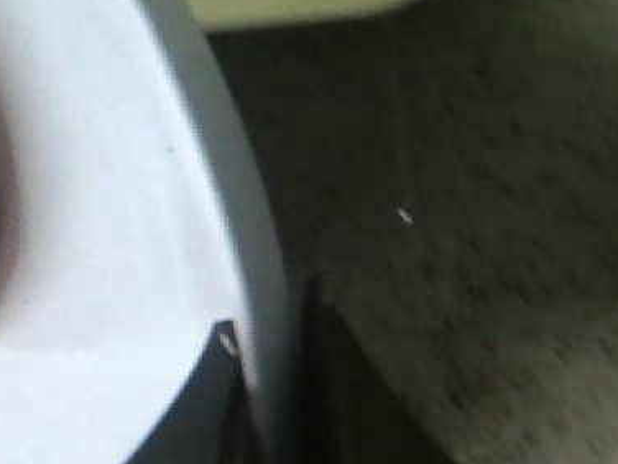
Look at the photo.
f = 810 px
Tell me if the spot at pixel (x=400, y=68) is beyond 40 cm from the camera.
Answer: Nope
closest to cam between the spot at pixel (x=265, y=28) and the spot at pixel (x=322, y=310)?
Answer: The spot at pixel (x=322, y=310)
How far off is the spot at pixel (x=400, y=68) from the spot at pixel (x=322, y=310)?
Answer: 7.4 cm
What distance separates the spot at pixel (x=209, y=438) from the camera?
Answer: 8.3 cm
From the camera, how far is the spot at pixel (x=20, y=9)?
Answer: 13.6 cm
